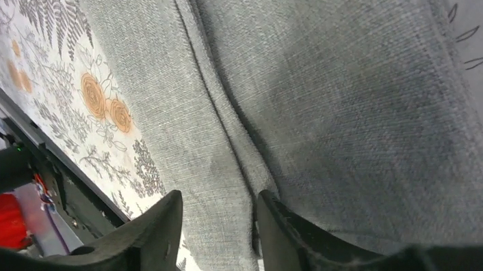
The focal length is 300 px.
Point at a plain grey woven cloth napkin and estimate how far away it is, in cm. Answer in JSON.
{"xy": [295, 89], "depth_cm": 11.6}
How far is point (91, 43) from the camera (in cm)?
22.2
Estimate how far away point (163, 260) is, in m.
0.104
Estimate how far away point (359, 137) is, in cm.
10.5
